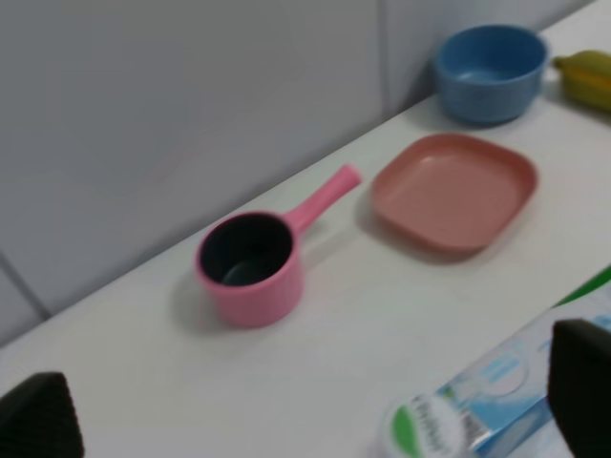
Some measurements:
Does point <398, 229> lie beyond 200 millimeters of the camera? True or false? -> True
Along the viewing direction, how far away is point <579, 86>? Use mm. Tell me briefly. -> Looking through the camera, point <579, 86> is about 575 millimeters away.
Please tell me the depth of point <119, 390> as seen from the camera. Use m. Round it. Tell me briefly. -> The range from the camera to point <119, 390> is 0.44 meters.
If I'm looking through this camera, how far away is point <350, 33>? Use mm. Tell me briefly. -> Measured from the camera, point <350, 33> is 533 millimeters away.
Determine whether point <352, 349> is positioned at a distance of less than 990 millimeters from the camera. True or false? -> True
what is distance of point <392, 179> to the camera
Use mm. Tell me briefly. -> In camera coordinates, point <392, 179> has a depth of 552 millimeters.
